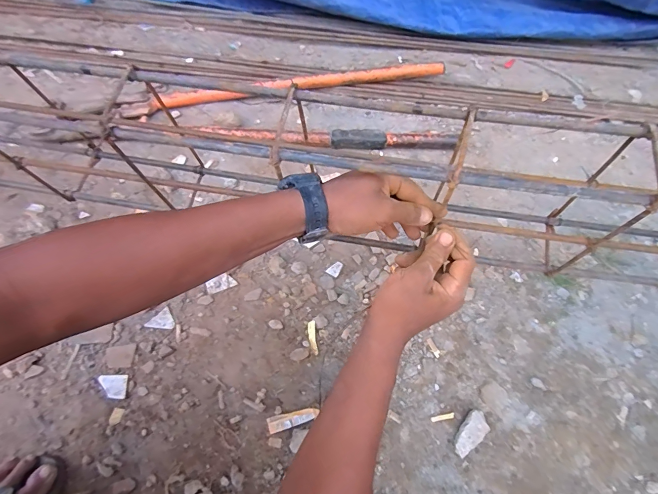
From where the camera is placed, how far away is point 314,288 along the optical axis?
2.288 feet

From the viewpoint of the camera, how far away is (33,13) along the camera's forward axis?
1064 millimetres

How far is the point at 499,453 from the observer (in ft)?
1.84

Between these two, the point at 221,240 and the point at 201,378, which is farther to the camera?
the point at 201,378

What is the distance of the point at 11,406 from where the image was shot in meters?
0.61

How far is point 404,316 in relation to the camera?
359 millimetres

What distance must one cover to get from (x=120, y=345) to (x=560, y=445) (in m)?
0.73

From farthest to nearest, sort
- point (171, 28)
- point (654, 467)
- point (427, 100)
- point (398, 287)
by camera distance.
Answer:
point (171, 28) → point (427, 100) → point (654, 467) → point (398, 287)

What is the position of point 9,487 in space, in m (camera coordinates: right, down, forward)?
(-0.436, 0.329, 0.530)

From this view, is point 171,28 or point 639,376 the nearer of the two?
point 639,376

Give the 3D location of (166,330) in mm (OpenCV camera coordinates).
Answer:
(-285, 148, 668)

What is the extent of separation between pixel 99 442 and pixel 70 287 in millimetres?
435

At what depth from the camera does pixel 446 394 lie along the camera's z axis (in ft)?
2.02

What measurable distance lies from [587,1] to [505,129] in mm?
490

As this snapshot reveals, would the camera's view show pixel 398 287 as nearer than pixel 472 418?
Yes

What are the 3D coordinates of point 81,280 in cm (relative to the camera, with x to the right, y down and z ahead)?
(-18.4, 2.5, 28.6)

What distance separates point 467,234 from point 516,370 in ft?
0.90

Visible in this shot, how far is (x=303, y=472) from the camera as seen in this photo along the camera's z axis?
0.35 meters

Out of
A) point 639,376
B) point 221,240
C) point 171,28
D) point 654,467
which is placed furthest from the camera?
point 171,28

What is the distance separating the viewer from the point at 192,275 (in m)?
0.33

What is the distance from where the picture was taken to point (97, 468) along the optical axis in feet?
1.86

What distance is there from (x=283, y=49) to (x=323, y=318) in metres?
0.77

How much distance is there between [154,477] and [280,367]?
0.772 feet
